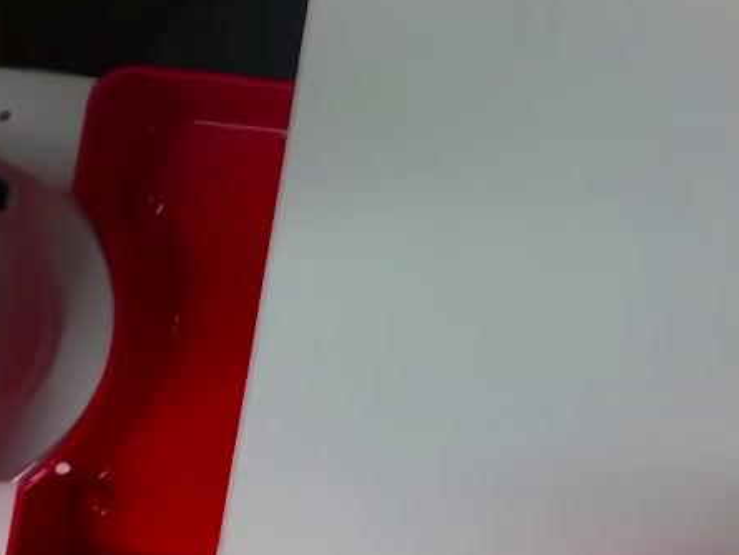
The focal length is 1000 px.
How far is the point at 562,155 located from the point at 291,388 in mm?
71

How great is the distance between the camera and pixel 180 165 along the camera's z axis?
716mm

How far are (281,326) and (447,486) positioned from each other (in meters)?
0.046

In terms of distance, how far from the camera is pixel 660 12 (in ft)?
0.648

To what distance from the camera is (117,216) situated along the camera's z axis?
68.0cm

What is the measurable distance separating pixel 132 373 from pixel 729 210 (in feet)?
1.799

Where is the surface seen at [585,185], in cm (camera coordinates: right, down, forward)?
(4.3, -1.8, 19.6)

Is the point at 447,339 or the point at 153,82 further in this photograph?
the point at 153,82

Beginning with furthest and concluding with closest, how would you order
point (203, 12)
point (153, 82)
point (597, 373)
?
point (203, 12) → point (153, 82) → point (597, 373)

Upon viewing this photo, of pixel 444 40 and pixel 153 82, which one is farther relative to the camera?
pixel 153 82

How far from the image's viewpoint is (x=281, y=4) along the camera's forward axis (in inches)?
37.25

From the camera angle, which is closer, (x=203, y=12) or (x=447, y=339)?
(x=447, y=339)

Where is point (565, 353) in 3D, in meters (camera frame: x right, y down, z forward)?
(0.038, 0.015, 0.193)

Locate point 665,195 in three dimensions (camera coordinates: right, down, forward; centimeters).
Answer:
(5.7, -1.6, 19.3)

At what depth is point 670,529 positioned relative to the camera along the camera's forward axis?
186 mm

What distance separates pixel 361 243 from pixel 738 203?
0.074 m

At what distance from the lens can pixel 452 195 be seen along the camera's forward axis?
0.201m

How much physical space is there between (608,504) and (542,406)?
22mm

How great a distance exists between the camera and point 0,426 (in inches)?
23.37

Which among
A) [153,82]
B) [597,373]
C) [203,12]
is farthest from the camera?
[203,12]

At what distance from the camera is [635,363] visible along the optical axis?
0.190 m

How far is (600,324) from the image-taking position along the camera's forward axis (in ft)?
0.631

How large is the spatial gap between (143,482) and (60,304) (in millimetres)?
148
